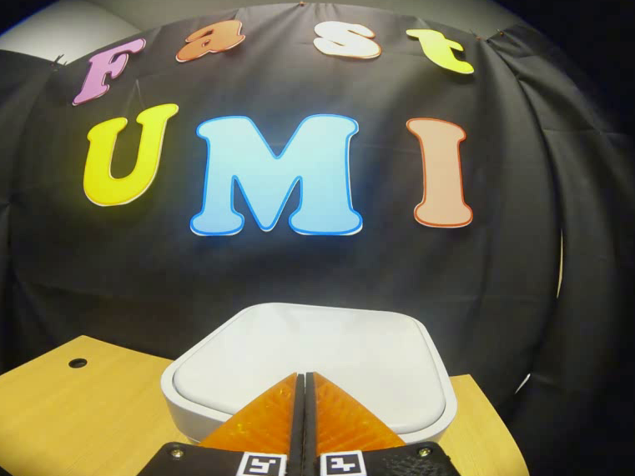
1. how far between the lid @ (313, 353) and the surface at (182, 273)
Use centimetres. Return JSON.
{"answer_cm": 44.4}
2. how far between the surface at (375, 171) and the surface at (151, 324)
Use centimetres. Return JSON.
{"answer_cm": 65.7}
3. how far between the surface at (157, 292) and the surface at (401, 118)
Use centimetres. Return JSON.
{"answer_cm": 72.6}
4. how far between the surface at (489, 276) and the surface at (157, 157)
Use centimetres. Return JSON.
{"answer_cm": 85.7}
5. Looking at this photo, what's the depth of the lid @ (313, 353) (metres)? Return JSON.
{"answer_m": 0.195}
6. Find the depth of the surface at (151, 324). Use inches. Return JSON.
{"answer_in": 20.6}
